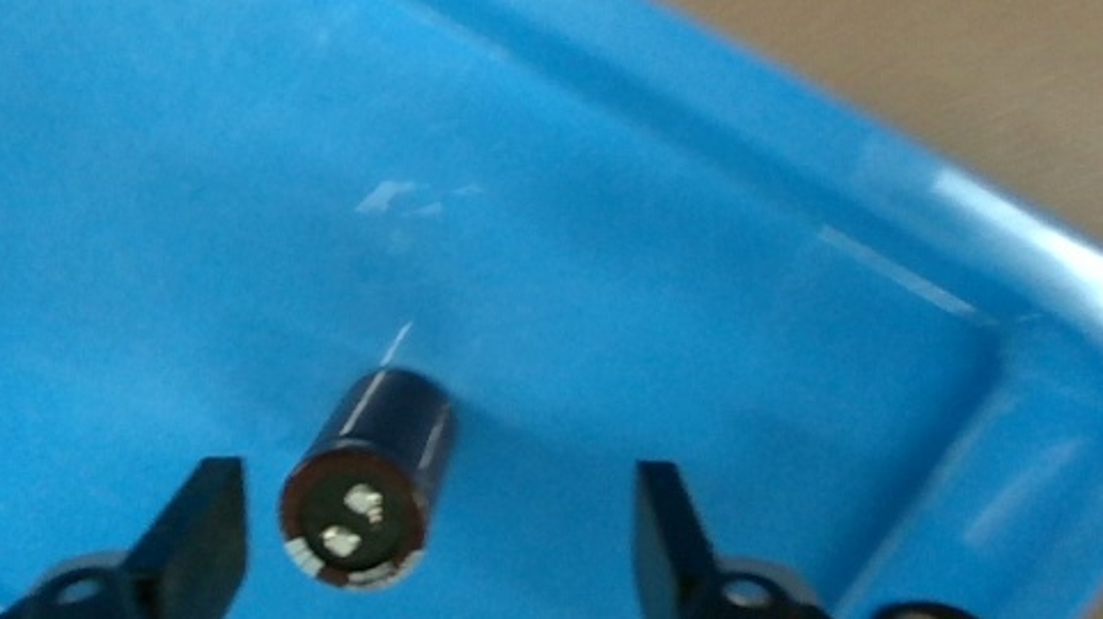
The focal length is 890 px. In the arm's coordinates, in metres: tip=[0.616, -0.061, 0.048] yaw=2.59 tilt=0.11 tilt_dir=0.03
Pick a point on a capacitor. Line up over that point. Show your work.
Capacitor: at (361, 494)
Where the gripper would land: (451, 482)
Error right in the image ≈ -0.016 m
Error up in the image ≈ 0.004 m
Image right, in the arm's axes = (cos(yaw), sin(yaw)) = (cos(2.59), sin(2.59)) = (-0.852, 0.524)
Image up, in the arm's axes = (-sin(yaw), cos(yaw)) = (-0.524, -0.852)
Move = error right × image right + error up × image up = -0.016 × (-0.852, 0.524) + 0.004 × (-0.524, -0.852) = (0.012, -0.012) m
Target = tip + move = (0.616, -0.061) + (0.012, -0.012) = (0.628, -0.073) m
Distance to move = √(0.012² + (-0.012)²) = 0.017 m
Lined up already (within 0.02 m)? 0.017 < 0.02, so yes
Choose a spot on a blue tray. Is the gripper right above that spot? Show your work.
Blue tray: at (168, 115)
Where the gripper would land: (451, 482)
Error right in the image ≈ -0.072 m
Error up in the image ≈ 0.074 m
Image right, in the arm's axes = (cos(yaw), sin(yaw)) = (cos(2.59), sin(2.59)) = (-0.852, 0.524)
Image up, in the arm's axes = (-sin(yaw), cos(yaw)) = (-0.524, -0.852)
Move = error right × image right + error up × image up = -0.072 × (-0.852, 0.524) + 0.074 × (-0.524, -0.852) = (0.023, -0.101) m
Target = tip + move = (0.616, -0.061) + (0.023, -0.101) = (0.639, -0.162) m
Distance to move = √(0.023² + (-0.101)²) = 0.104 m
Lined up (within 0.02 m)? 0.104 ≥ 0.02, so no
